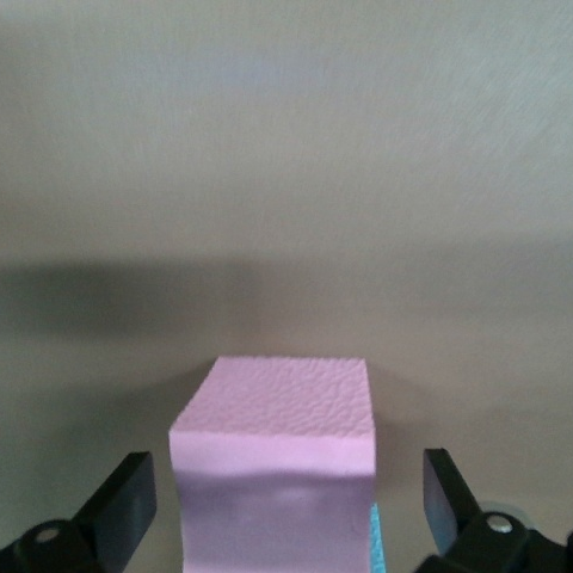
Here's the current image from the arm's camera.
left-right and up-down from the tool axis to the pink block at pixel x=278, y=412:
left: 0.1 inches, up: 0.9 inches
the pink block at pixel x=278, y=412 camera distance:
5.7 inches
